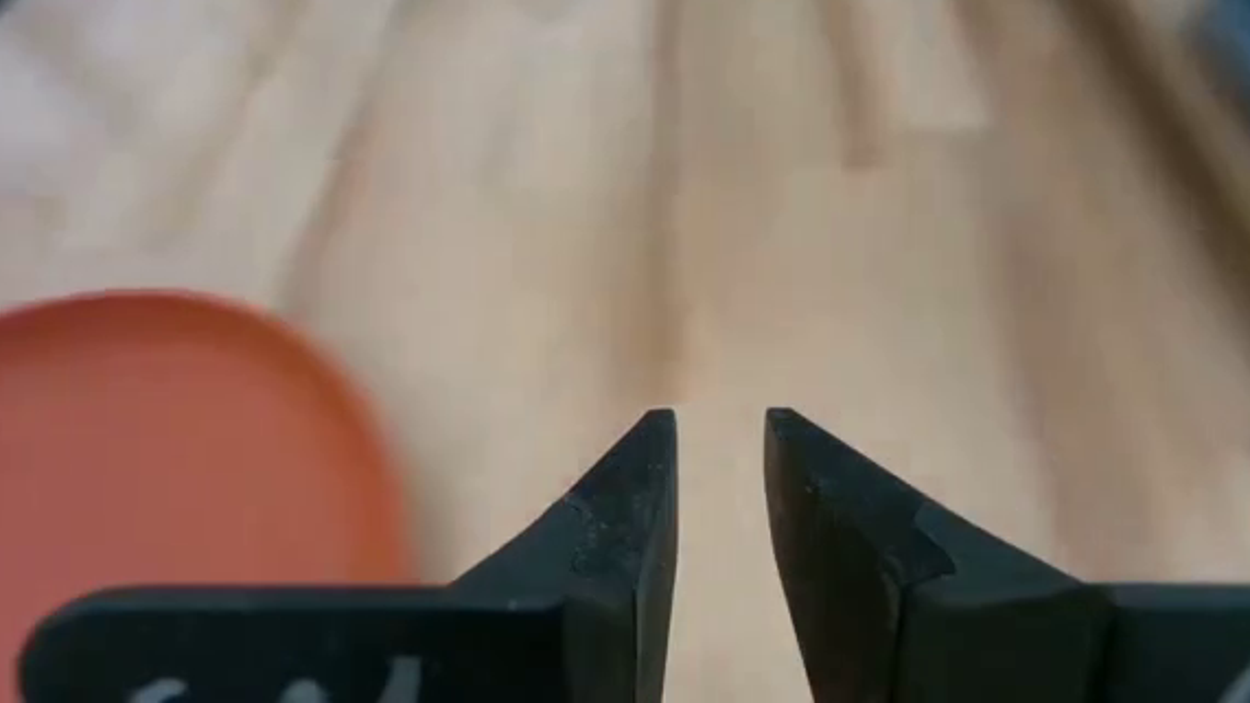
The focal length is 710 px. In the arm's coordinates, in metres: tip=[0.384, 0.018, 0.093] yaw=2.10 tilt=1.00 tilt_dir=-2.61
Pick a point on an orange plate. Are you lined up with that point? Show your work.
Orange plate: at (176, 463)
Going straight down, the gripper lands at: (704, 609)
Error right in the image ≈ -0.155 m
Error up in the image ≈ 0.038 m
Image right, in the arm's axes = (cos(yaw), sin(yaw)) = (cos(2.10), sin(2.10)) = (-0.505, 0.863)
Image up, in the arm's axes = (-sin(yaw), cos(yaw)) = (-0.863, -0.505)
Move = error right · image right + error up · image up = -0.155 · (-0.505, 0.863) + 0.038 · (-0.863, -0.505) = (0.045, -0.153) m
Target = tip + move = (0.384, 0.018) + (0.045, -0.153) = (0.429, -0.135) m
Length of the move = √(0.045² + (-0.153)²) = 0.159 m
Lined up (within 0.02 m)? 0.159 ≥ 0.02, so no
